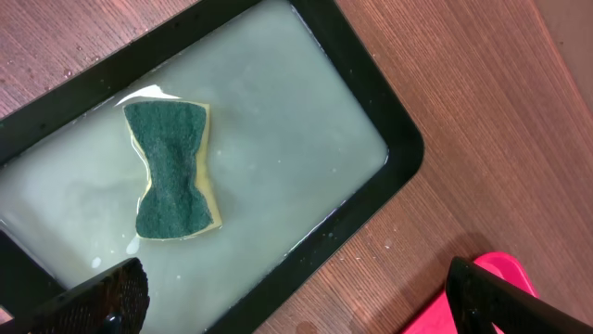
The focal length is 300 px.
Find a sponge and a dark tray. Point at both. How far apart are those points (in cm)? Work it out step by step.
Sponge: at (170, 123), depth ≈ 18.9 cm
Dark tray: at (85, 91), depth ≈ 18.1 cm
Offset in the image plane ≈ 5.2 cm
Depth offset = 18.9 - 18.1 = 0.8 cm
Straight-line distance = √(offset in the image plane² + depth offset²) = √(5.2² + 0.8²) = 5.3 cm
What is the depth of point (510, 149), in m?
0.323
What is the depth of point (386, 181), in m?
0.248
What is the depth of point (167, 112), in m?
0.189
